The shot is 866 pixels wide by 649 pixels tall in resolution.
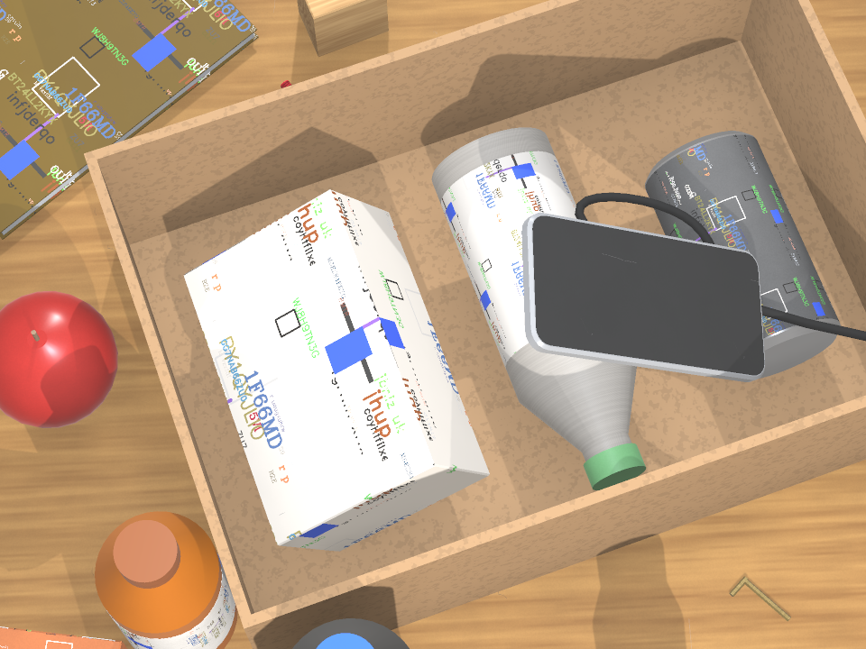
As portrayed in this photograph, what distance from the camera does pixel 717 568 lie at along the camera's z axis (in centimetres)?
114.4

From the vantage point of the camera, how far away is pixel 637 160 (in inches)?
48.05

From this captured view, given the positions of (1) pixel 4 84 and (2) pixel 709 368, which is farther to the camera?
(1) pixel 4 84

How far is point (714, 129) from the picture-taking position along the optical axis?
1227 mm

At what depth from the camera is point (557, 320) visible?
3.408 feet

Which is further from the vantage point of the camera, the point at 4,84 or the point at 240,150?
the point at 4,84

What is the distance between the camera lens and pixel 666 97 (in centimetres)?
123.4

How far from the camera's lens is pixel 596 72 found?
1216 millimetres

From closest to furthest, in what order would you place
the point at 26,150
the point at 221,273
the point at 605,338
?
1. the point at 605,338
2. the point at 221,273
3. the point at 26,150

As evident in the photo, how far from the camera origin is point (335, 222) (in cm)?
110.2

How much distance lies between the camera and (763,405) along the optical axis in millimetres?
1171

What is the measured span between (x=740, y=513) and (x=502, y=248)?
0.627 ft

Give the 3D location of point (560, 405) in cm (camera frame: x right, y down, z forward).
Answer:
(6.6, 4.2, 111.7)

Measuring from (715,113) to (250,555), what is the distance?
365mm

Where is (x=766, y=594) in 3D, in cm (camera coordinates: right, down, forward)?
(17.6, 14.3, 113.9)

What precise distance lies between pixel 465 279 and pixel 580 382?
0.117 metres

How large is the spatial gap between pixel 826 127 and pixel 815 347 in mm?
117

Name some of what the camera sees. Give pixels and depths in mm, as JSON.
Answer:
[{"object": "bottle", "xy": [491, 255], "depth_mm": 1138}]
